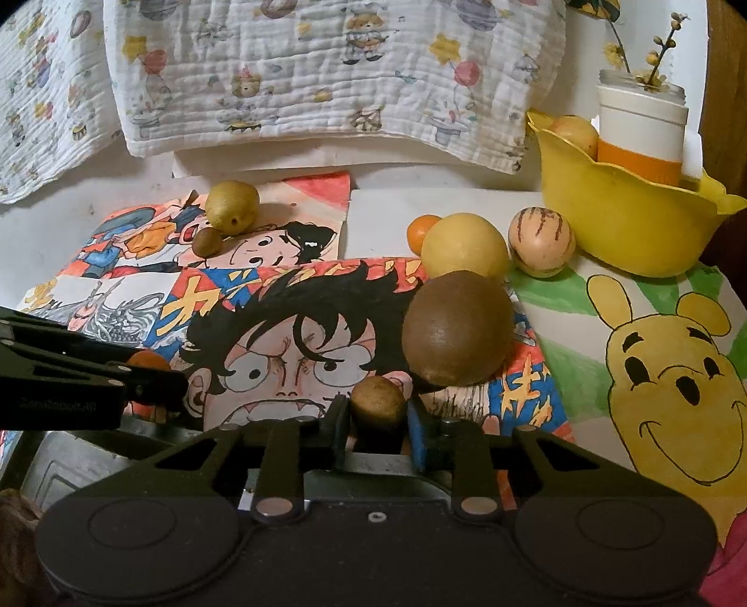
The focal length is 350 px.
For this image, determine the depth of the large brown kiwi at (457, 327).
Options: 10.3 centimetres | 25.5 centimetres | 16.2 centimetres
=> 16.2 centimetres
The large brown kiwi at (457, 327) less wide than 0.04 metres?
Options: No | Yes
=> No
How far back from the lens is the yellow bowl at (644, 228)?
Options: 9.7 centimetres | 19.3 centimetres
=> 19.3 centimetres
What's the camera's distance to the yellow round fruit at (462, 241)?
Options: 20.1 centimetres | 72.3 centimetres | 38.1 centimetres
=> 20.1 centimetres
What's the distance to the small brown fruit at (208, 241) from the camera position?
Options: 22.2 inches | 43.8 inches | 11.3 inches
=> 11.3 inches
